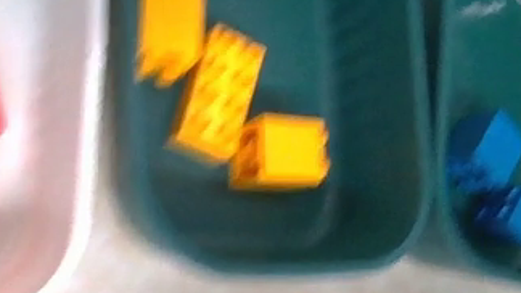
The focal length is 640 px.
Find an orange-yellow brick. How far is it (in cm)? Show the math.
Location: (217, 94)
Opposite edges: (199, 155), (237, 32)
Span in the image = √((237 - 199)² + (155 - 32)²) = 129 px
Actual span ≈ 6.9 cm
Distance = focal length · actual span / span in the image = 640 · 6.9 / 129 = 34.2 cm
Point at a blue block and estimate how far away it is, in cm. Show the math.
Location: (486, 142)
Opposite edges: (487, 113), (487, 190)
Span in the image = 190 - 113 = 77 px
Actual span ≈ 5.0 cm
Distance = focal length · actual span / span in the image = 640 · 5.0 / 77 = 41.6 cm
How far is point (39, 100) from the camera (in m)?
0.310
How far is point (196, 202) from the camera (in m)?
0.339
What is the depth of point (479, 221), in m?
0.410
